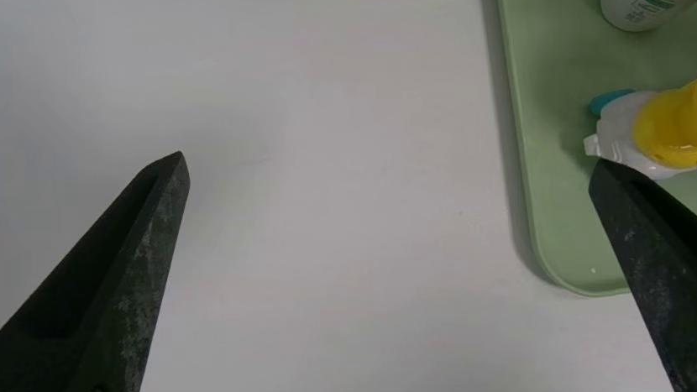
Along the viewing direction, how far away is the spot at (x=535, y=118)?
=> About 320 millimetres
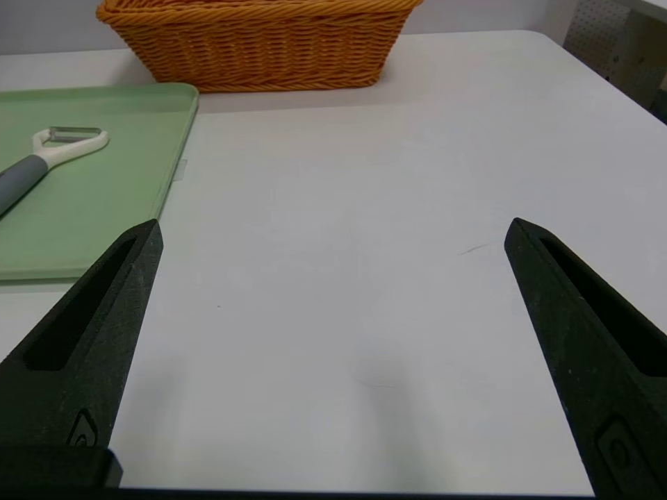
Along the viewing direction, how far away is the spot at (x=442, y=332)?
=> About 232 millimetres
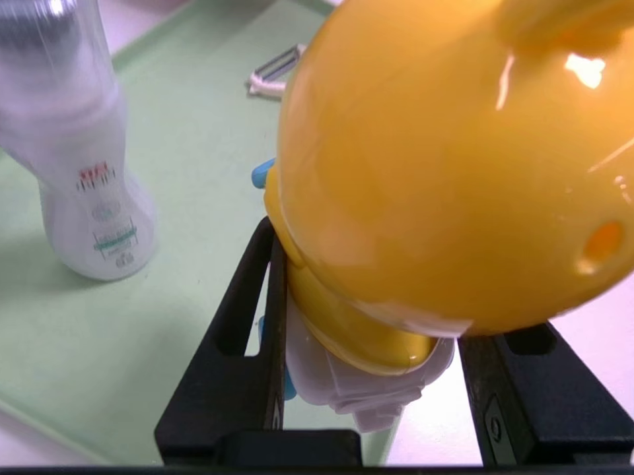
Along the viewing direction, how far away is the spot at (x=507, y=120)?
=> About 63 millimetres
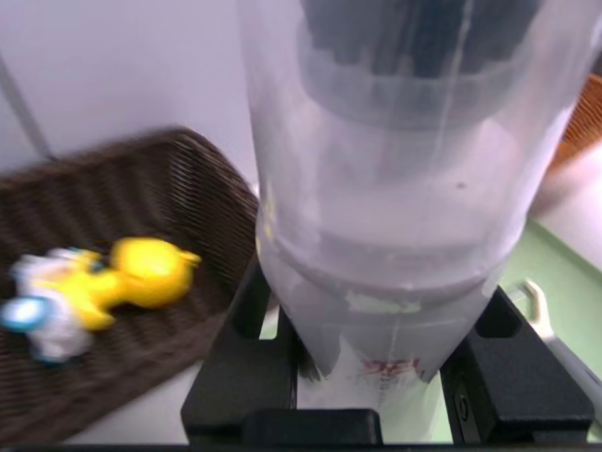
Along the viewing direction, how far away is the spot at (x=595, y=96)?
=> About 504 millimetres
